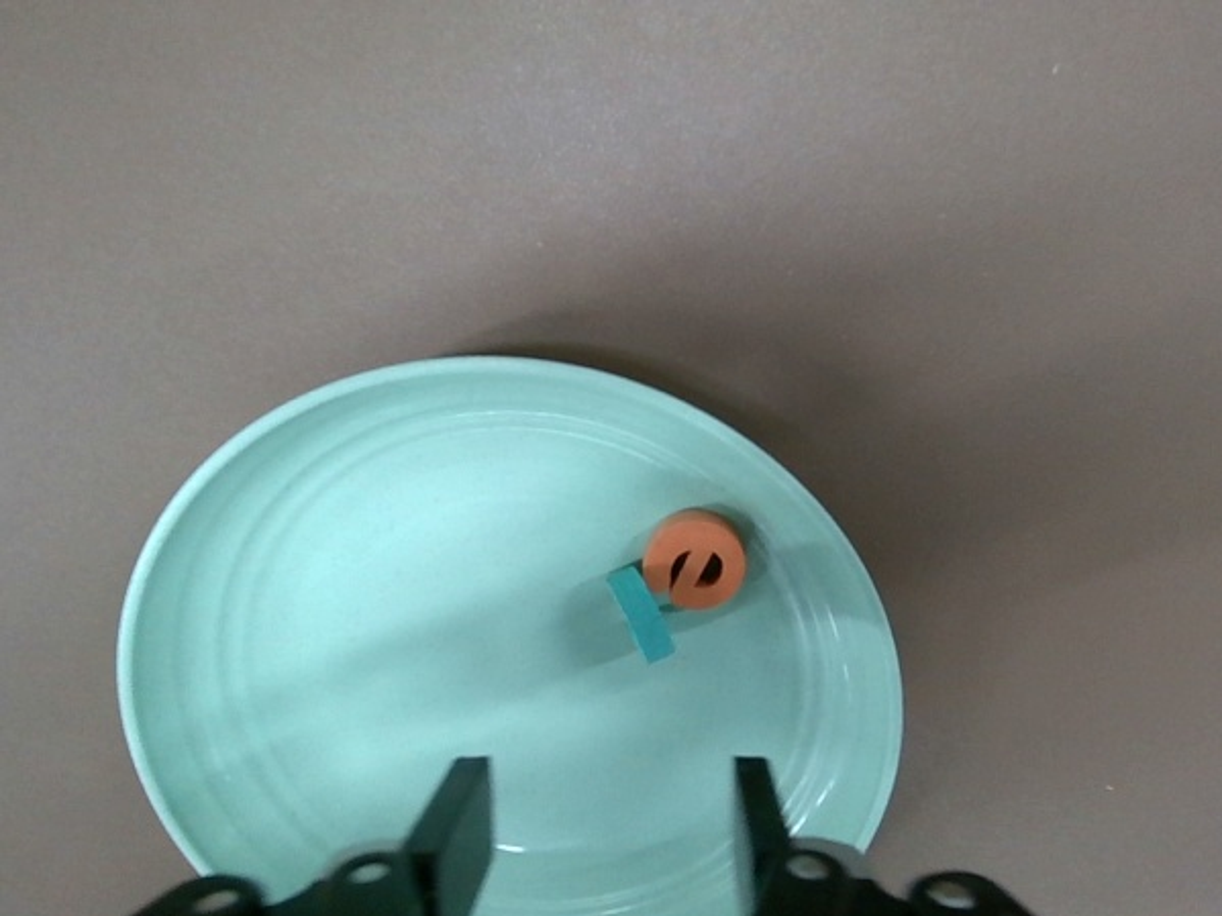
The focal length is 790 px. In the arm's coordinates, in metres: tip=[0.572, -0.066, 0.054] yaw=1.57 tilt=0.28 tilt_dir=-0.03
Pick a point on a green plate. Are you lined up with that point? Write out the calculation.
Green plate: at (370, 600)
Going straight down, the gripper lands at: (621, 660)
Offset right in the picture ≈ -0.066 m
Offset up in the picture ≈ 0.019 m
Picture right, in the arm's axes = (cos(yaw), sin(yaw)) = (cos(1.57), sin(1.57)) = (0.001, 1.000)
Picture up, in the arm's axes = (-sin(yaw), cos(yaw)) = (-1.000, 0.001)
Move = offset right * picture right + offset up * picture up = -0.066 * (0.001, 1.000) + 0.019 * (-1.000, 0.001) = (-0.019, -0.066) m
New position = tip + move = (0.572, -0.066) + (-0.019, -0.066) = (0.553, -0.132) m
Distance to move = sqrt((-0.019)^2 + (-0.066)^2) = 0.069 m
Lined up (within 0.02 m)? 0.069 >= 0.02, so no
